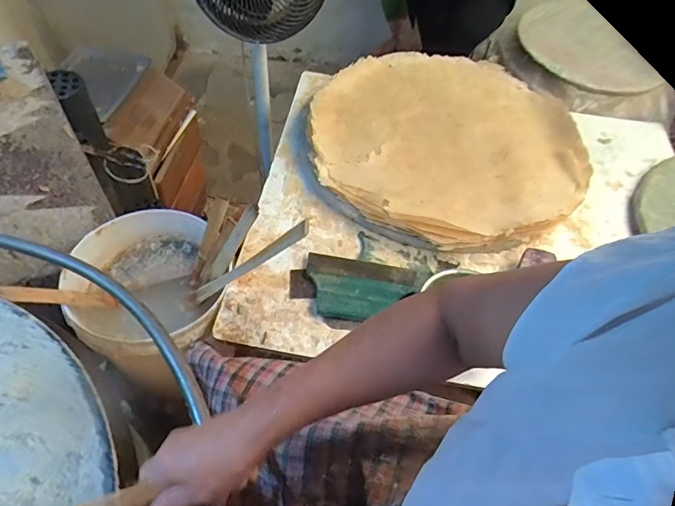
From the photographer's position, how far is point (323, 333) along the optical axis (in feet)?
2.483

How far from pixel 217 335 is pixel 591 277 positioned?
0.587 m

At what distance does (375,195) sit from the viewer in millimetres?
872

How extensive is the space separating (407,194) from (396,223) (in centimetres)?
7.4

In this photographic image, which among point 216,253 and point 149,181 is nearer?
point 216,253

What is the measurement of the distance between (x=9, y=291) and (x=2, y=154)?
0.879 feet

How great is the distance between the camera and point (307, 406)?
38.6 cm

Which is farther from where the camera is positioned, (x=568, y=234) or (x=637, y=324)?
(x=568, y=234)

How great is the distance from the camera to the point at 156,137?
133.3 centimetres

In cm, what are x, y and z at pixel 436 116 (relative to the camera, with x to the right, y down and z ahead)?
(23.6, -32.7, 107.5)

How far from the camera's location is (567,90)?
5.726ft

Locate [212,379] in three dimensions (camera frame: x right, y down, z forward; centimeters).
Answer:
(-18.0, 18.3, 65.2)

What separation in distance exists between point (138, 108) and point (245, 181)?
0.684 meters

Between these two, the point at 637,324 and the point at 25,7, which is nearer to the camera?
the point at 637,324

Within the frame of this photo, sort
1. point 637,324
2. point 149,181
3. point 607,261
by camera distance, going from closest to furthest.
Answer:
1. point 637,324
2. point 607,261
3. point 149,181

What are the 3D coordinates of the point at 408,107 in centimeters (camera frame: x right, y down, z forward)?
(17.0, -34.9, 107.6)

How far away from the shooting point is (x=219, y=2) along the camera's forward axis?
903 mm

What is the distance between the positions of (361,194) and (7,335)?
23.77 inches

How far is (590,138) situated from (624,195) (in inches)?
6.92

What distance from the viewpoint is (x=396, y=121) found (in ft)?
3.447

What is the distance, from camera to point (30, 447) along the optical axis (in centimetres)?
44.9

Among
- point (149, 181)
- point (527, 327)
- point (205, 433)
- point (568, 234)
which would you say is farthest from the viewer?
point (149, 181)

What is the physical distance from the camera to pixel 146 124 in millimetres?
1294
